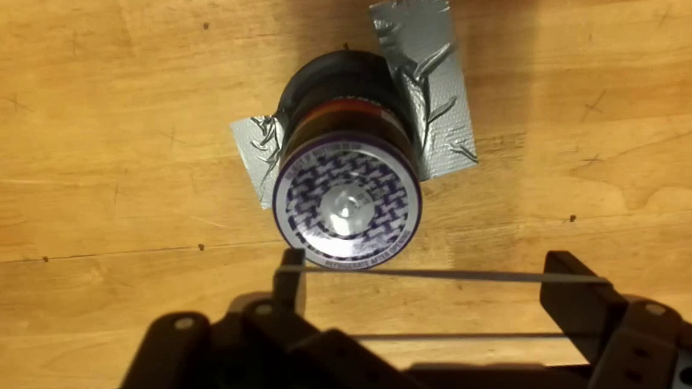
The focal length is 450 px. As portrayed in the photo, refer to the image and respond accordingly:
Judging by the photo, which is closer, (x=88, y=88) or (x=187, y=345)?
(x=187, y=345)

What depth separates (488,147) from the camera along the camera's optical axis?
0.320 meters

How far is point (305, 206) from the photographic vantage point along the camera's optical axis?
19.3 centimetres

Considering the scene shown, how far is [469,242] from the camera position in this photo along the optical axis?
1.155 ft

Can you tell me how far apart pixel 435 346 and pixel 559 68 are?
247 millimetres

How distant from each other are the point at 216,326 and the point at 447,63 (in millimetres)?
240

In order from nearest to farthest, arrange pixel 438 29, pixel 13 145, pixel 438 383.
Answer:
pixel 438 383 → pixel 438 29 → pixel 13 145

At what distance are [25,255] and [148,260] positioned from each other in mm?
104

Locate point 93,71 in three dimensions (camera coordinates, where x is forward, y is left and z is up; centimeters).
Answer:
(30.6, 17.3, 8.5)

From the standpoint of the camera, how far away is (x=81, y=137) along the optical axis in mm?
326

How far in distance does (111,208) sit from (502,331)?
1.116ft

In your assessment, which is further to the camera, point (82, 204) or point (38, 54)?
point (82, 204)

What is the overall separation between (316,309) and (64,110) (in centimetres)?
24.7

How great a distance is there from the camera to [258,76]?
0.997 ft

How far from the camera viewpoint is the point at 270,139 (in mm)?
320

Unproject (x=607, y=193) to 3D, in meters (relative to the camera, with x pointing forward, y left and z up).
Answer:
(0.332, -0.194, 0.000)

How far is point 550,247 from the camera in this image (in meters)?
0.351

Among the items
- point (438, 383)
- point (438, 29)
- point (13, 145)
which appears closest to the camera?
point (438, 383)

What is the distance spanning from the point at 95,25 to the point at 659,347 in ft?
1.107

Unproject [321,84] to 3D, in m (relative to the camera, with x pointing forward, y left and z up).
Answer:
(0.271, 0.015, 0.067)

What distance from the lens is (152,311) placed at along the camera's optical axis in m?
0.388

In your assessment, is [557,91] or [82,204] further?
[82,204]

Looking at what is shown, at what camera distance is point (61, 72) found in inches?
12.08
